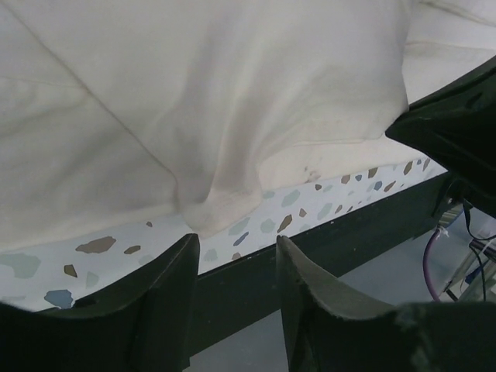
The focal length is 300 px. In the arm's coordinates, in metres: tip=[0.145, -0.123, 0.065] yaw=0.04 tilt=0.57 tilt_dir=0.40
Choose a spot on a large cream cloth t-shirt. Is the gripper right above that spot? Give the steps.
Large cream cloth t-shirt: pixel (147, 108)
Going straight down, the gripper lands at: (191, 179)
Gap right in the picture ≈ -0.017 m
Gap up in the picture ≈ 0.050 m
Picture right, in the arm's axes = (cos(yaw), sin(yaw)) = (cos(0.04), sin(0.04)) = (0.999, 0.040)
Picture up, in the arm's axes = (-sin(yaw), cos(yaw)) = (-0.040, 0.999)
Move = gap right × picture right + gap up × picture up = -0.017 × (0.999, 0.040) + 0.050 × (-0.040, 0.999) = (-0.019, 0.049) m
New position = tip + move = (0.145, -0.123) + (-0.019, 0.049) = (0.126, -0.074) m
Distance to move = √((-0.019)² + 0.049²) = 0.053 m
Lined up (within 0.02 m)? 0.053 ≥ 0.02, so no
